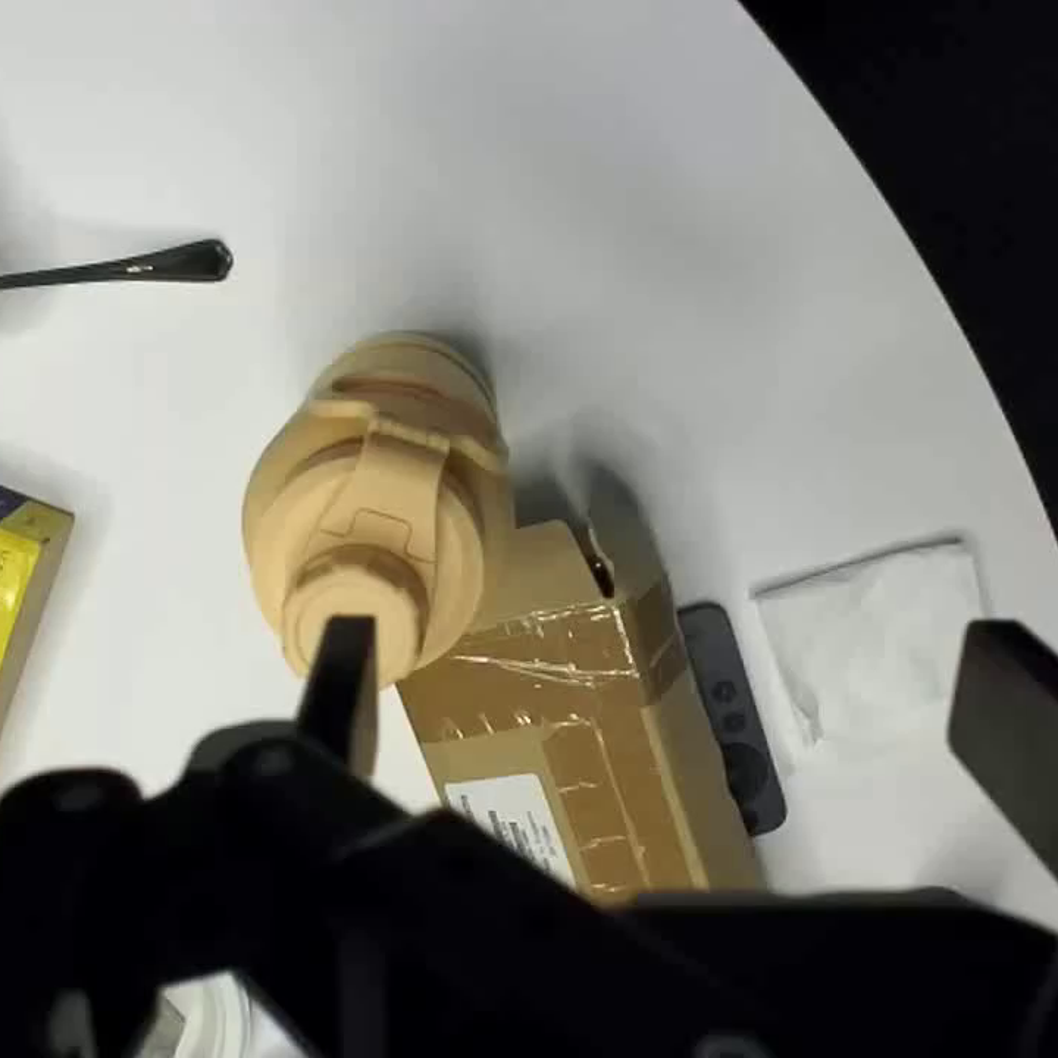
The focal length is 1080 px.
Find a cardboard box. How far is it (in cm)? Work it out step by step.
Position in the image: (557, 710)
Endpoints: (431, 772), (695, 686)
Size in the image = √((695 - 431)² + (772 - 686)²) = 278 px
Physical size ≈ 13.6 cm
Distance from the camera = focal length · physical size / size in the image = 1080 · 13.6 / 278 = 52.8 cm
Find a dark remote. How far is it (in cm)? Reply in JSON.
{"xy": [714, 656], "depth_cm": 56.5}
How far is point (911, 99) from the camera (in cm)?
125.5
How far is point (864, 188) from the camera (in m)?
0.503
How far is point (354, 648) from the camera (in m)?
0.145
